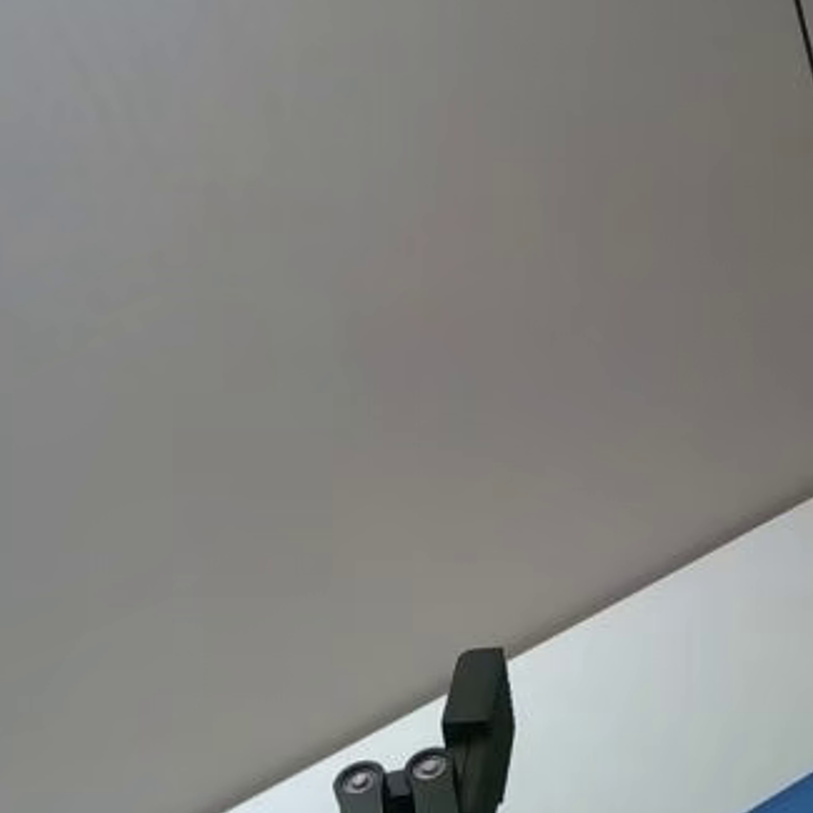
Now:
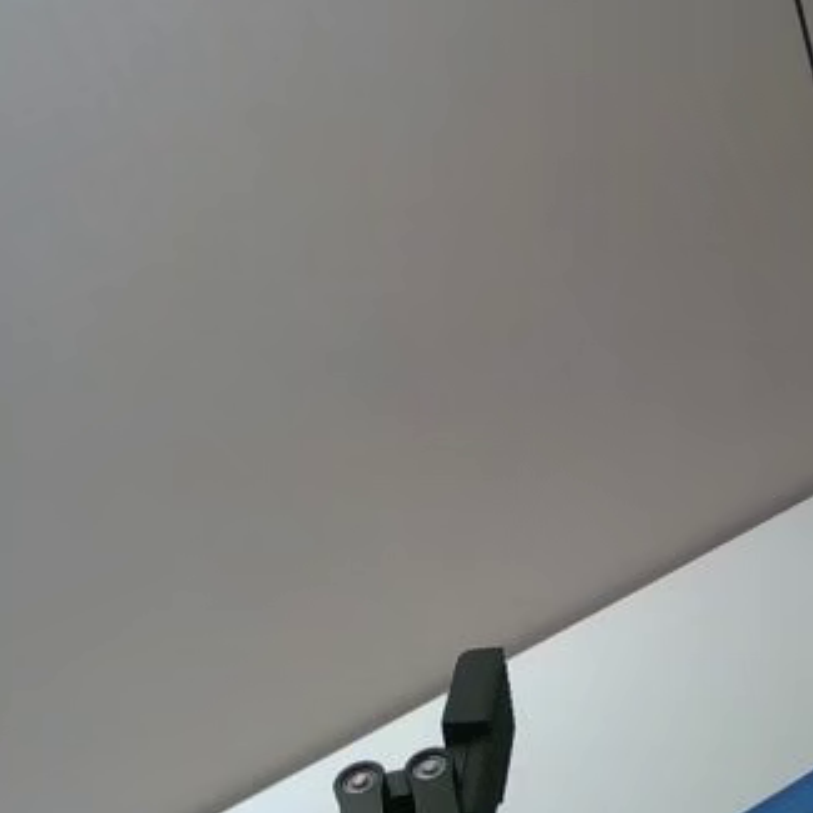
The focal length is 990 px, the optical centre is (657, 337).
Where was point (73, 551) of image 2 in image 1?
[76, 552]
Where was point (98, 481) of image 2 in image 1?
[101, 482]
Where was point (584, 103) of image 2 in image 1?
[585, 105]
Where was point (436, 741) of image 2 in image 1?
[436, 741]
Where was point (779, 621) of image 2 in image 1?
[779, 622]
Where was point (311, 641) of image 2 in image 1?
[312, 642]
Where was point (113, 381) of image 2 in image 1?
[116, 382]
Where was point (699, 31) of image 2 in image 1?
[700, 33]
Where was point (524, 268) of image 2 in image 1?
[525, 270]
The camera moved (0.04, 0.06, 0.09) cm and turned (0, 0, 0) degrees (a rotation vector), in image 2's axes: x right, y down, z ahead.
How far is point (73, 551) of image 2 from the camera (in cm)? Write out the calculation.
Match in image 1: (76, 552)
Lens distortion: small
Without the rotation = (76, 552) rotated by (0, 0, 0) degrees = (76, 552)
Shift in x = 76 - 73 = 3 px, too small to triangulate
Depth ≈ 44.4 cm
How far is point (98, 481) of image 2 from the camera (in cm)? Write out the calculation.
Match in image 1: (101, 482)
Lens distortion: small
Without the rotation = (101, 482) rotated by (0, 0, 0) degrees = (101, 482)
Shift in x = 101 - 98 = 3 px, too small to triangulate
Depth ≈ 44.8 cm
